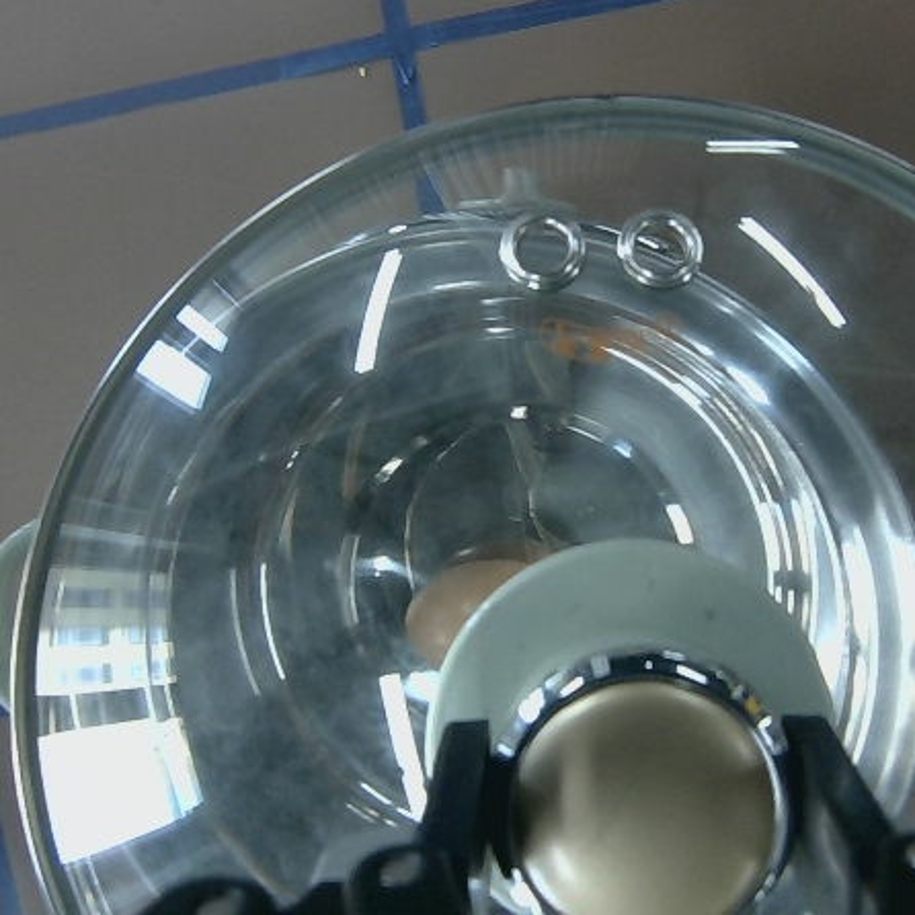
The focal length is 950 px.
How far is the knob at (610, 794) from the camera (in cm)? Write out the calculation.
Real size ≈ 3.9 cm
Edges: (515, 794), (784, 794)
Size in pixels = 784 − 515 = 269 px
Depth = focal length × real size ÷ size in pixels = 950 × 3.9 ÷ 269 = 13.8 cm
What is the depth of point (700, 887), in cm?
13.4
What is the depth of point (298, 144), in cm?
38.7
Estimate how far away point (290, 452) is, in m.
0.239
